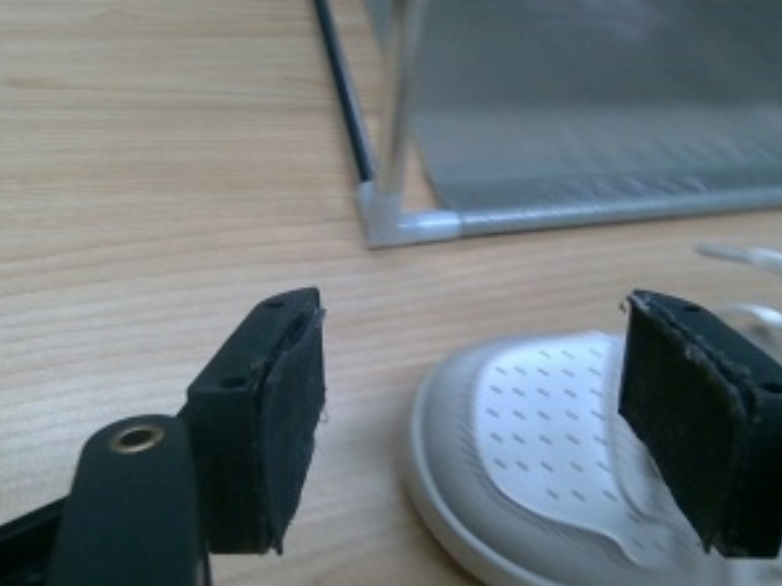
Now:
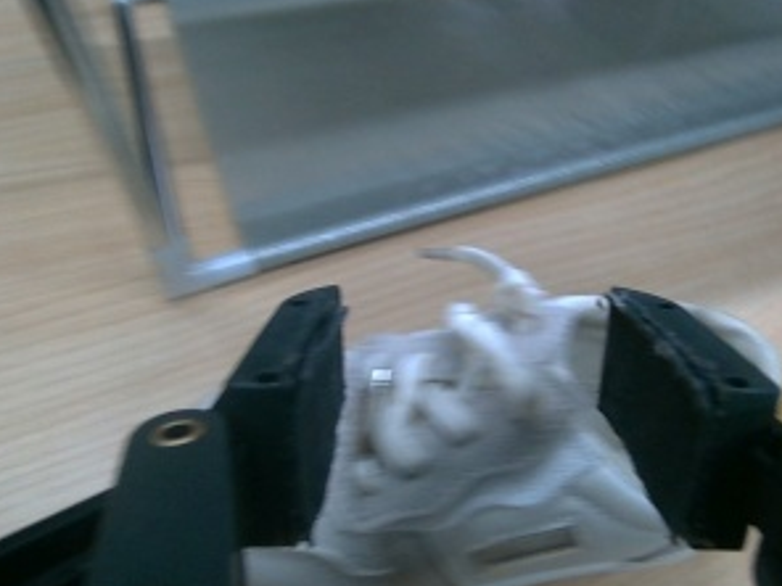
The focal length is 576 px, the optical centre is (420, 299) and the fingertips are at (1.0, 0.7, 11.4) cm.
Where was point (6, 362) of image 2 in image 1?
[210, 279]
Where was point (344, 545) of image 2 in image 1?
[630, 530]
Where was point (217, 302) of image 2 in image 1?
[416, 259]
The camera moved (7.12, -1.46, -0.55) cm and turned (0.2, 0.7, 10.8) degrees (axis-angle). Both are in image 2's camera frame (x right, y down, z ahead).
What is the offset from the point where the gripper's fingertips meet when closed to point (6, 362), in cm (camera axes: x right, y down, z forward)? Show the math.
Same point in image 1: (210, 279)
Lens distortion: small
With the camera's turn undone = (210, 279) rotated by (-0.2, -0.7, -10.8) degrees = (202, 321)
Shift in x = 202 - 6 = 196 px
Pixels from centre = 202 - 420 = -218 px
Depth = (focal length * move right - pixels from centre * move ahead) / shift = (576 * 7.12 - (-218) * (-0.55)) / 196 = (4101.12 - 119.9) / 196 = 3981.22 / 196 = 20.3 cm
Right of the camera: about -14.8 cm
Down from the camera: about 2.3 cm
Offset = (right, down, depth) - fingertips = (-14.8, 2.3, 20.3) - (1.0, 0.7, 11.4) = (-15.8, 1.6, 8.9) cm
Would the fingertips close on that exact spot? no
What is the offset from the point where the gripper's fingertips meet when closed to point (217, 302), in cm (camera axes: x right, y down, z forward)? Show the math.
Same point in image 1: (416, 259)
Lens distortion: small
With the camera's turn undone = (416, 259) rotated by (-0.2, -0.7, -10.8) degrees = (402, 263)
Shift in x = 402 - 217 = 185 px
Pixels from centre = 402 - 420 = -18 px
Depth = (focal length * move right - pixels from centre * move ahead) / shift = (576 * 7.12 - (-18) * (-0.55)) / 185 = (4101.12 - 9.9) / 185 = 4091.22 / 185 = 22.1 cm
Right of the camera = (x - centre x) * depth / focal length = (217 - 420) * 22.1 / 576 = -7.8 cm
Down from the camera = (y - centre y) * depth / focal length = (302 - 299) * 22.1 / 576 = 0.1 cm
Offset = (right, down, depth) - fingertips = (-7.8, 0.1, 22.1) - (1.0, 0.7, 11.4) = (-8.8, -0.6, 10.7) cm
Would the fingertips close on that exact spot? no
